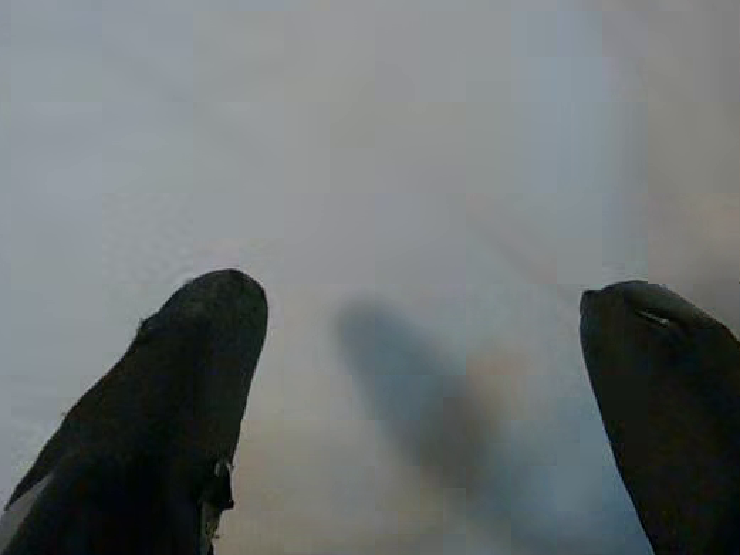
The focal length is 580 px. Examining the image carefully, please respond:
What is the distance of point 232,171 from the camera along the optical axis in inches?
6.80

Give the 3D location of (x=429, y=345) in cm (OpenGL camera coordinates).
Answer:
(1.6, -1.9, -15.9)

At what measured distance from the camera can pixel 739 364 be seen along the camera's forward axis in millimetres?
69

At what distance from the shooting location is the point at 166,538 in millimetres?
65

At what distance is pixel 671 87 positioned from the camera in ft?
0.456

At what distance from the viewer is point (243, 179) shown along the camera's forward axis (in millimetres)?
171

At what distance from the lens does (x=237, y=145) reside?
6.82 inches

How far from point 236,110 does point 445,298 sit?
85 millimetres

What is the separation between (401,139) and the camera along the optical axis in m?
0.158

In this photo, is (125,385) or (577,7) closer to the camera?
(125,385)

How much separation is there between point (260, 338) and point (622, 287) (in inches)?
2.40

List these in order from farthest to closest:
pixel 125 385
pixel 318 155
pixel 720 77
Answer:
pixel 318 155 > pixel 720 77 > pixel 125 385

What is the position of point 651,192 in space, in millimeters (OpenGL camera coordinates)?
(69, 21, -140)

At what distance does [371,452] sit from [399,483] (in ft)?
0.050

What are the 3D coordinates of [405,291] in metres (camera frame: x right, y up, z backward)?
(0.010, -0.004, -0.158)

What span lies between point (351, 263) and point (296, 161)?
0.034 m

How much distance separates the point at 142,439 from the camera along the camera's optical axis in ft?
0.203

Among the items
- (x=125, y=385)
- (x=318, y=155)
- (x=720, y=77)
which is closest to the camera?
(x=125, y=385)

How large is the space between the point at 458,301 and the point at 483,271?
0.011 m

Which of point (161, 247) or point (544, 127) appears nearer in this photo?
point (544, 127)

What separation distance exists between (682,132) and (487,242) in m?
0.054

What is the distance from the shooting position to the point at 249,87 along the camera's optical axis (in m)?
0.175
